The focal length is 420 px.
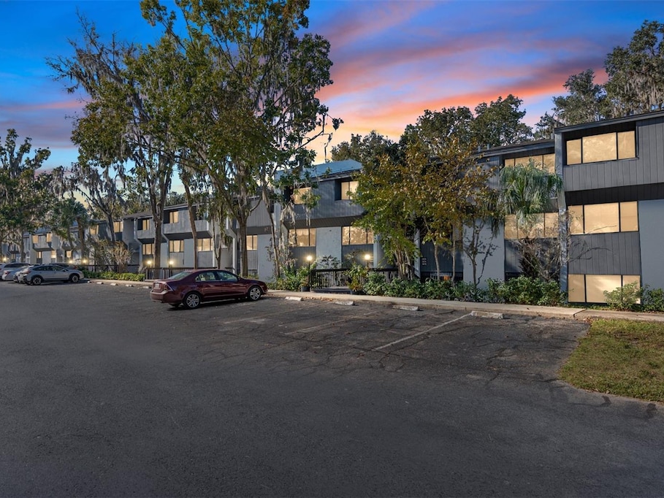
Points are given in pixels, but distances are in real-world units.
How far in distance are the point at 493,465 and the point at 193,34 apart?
24792 mm

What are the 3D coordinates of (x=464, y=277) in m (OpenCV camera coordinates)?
(7.49, 1.64, 23.51)

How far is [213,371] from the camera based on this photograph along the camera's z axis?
770 centimetres

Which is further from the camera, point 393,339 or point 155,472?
point 393,339

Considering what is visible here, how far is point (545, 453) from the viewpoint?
441cm

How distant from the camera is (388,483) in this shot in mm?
3798

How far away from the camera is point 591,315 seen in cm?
1333

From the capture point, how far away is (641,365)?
25.0ft

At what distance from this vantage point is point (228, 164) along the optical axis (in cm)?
2546

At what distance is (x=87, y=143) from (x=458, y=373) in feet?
84.7

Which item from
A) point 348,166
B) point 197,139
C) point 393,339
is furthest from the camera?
point 348,166

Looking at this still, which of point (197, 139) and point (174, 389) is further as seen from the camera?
point (197, 139)

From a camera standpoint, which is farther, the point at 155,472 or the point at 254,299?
the point at 254,299

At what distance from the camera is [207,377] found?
731 centimetres

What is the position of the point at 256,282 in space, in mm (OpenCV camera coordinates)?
(-3572, 1578, 19690)

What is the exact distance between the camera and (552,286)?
1612cm

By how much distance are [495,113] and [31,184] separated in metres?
55.1

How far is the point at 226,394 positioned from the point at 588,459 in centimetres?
473

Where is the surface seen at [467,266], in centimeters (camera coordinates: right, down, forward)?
(765, 97, 2351)

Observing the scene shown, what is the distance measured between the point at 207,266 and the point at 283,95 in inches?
885

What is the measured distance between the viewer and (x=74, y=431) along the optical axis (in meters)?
5.04

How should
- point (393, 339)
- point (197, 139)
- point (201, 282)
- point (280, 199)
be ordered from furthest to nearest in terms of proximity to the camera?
point (280, 199) > point (197, 139) > point (201, 282) > point (393, 339)

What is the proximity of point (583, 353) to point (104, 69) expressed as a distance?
3135 centimetres
